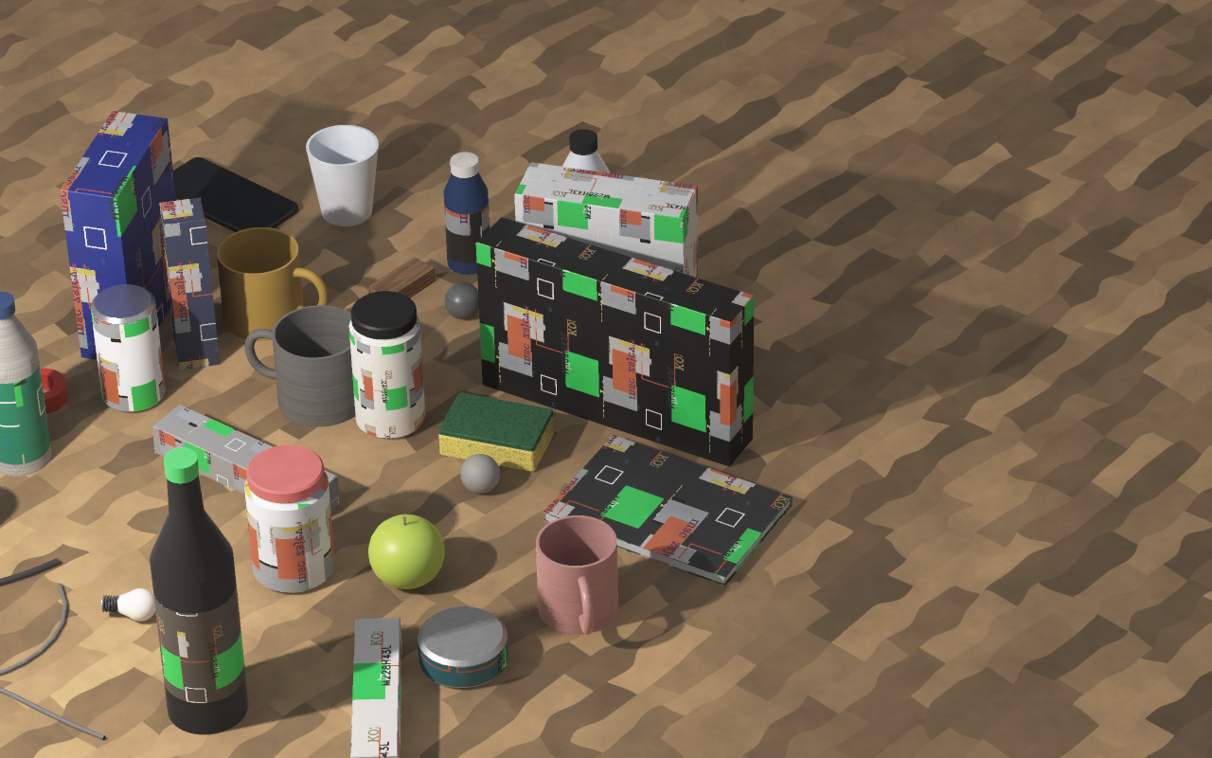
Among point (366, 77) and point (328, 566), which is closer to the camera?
point (328, 566)

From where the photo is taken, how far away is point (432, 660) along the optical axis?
3590 millimetres

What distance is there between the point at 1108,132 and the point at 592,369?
0.780 metres

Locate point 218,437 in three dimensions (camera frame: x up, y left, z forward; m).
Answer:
(-0.059, 0.391, 3.852)

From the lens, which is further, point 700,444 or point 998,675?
point 700,444

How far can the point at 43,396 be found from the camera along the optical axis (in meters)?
3.840

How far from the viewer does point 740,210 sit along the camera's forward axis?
4.210 m

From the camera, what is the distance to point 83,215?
3.899 metres

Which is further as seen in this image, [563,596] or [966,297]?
[966,297]

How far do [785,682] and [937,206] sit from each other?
798 millimetres

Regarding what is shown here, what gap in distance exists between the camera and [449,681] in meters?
3.595

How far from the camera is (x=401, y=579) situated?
12.081 ft

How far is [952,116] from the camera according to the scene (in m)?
4.350

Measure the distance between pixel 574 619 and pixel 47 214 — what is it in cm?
92.1

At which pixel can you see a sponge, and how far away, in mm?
(496, 431), 3856 mm

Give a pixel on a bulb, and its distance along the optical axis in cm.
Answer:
[131,604], 366.7 cm

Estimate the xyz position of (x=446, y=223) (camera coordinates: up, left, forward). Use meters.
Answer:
(0.167, 0.171, 4.100)

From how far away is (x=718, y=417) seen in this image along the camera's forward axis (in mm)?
3825

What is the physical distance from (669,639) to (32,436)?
0.693 meters
